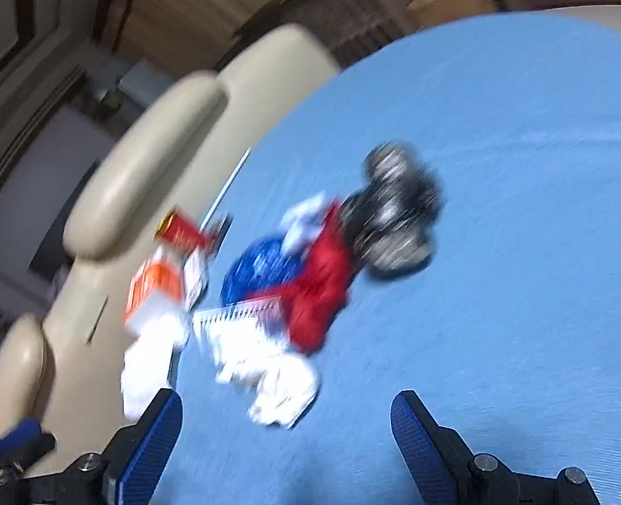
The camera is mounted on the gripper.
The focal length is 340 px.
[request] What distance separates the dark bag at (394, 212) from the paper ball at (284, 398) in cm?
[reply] A straight line from the dark bag at (394, 212) to the paper ball at (284, 398) would be 15.9 centimeters long.
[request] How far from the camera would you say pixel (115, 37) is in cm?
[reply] Pixel (115, 37) sits 310.0 centimeters from the camera.
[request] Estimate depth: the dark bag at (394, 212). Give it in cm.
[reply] Looking through the camera, the dark bag at (394, 212) is about 25.3 centimeters away.
